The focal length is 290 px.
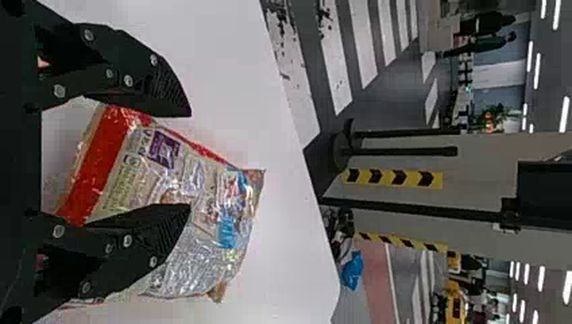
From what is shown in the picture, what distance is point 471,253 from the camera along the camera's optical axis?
2.202m

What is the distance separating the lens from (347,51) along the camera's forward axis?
2.633 m

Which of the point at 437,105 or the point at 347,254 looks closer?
the point at 347,254

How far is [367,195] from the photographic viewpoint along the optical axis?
2481mm

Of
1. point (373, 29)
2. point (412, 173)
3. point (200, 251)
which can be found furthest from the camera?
point (373, 29)

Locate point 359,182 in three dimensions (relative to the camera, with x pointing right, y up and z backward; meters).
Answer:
(0.610, -0.186, -2.438)

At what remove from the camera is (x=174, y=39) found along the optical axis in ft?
1.047

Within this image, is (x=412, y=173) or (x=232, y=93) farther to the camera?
(x=412, y=173)

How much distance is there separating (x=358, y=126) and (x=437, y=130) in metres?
0.756

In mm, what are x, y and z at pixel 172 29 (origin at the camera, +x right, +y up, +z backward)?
(-124, 144, -317)

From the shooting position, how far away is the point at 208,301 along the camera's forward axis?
0.364 m

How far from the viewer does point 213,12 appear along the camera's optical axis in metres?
0.366

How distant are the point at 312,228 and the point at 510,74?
1305.0cm

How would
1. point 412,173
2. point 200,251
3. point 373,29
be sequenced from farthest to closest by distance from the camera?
1. point 373,29
2. point 412,173
3. point 200,251

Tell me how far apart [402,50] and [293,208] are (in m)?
4.557

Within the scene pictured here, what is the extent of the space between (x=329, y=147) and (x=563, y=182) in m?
1.440

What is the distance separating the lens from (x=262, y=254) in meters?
0.451

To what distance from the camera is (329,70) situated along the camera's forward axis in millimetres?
2348

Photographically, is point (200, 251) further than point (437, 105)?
No

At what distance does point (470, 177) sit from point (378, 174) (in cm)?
63.7

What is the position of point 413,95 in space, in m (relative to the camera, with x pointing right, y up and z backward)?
(2.231, 1.148, -5.110)

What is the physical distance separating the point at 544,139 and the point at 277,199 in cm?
262.2

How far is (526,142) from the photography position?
2.217m
